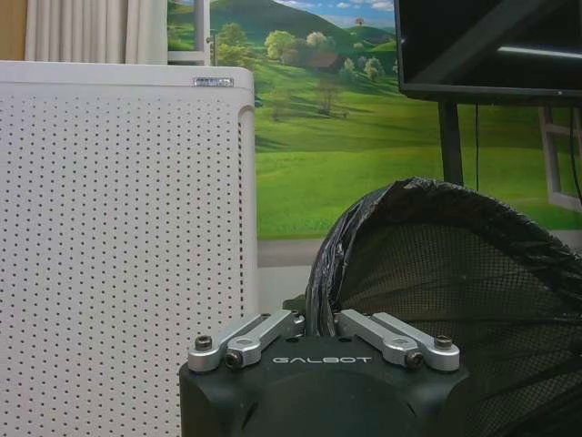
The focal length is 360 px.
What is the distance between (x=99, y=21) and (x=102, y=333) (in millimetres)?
904

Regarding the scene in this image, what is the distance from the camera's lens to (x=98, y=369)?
566 mm

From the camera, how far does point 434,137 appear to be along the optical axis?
1234 mm

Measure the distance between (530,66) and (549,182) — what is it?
0.46 m

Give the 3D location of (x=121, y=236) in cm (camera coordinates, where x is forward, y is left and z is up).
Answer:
(59.1, 28.3, -2.1)

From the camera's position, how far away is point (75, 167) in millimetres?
595

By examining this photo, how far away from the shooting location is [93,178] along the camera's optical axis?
596 millimetres

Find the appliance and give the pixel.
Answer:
(119, 247)

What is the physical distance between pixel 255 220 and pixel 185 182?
5.52 inches

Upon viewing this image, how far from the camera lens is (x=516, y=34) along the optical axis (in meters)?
1.01

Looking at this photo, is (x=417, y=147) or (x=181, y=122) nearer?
(x=181, y=122)

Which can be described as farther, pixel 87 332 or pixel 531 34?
pixel 531 34

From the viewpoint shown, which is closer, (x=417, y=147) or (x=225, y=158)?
(x=225, y=158)

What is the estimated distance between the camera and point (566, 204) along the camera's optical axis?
125.5 centimetres

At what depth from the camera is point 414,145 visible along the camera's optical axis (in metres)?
1.22

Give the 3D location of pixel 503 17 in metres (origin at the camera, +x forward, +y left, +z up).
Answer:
(1.008, -0.602, 0.586)

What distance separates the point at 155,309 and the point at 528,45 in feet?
3.90

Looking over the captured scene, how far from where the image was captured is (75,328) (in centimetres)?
56.9
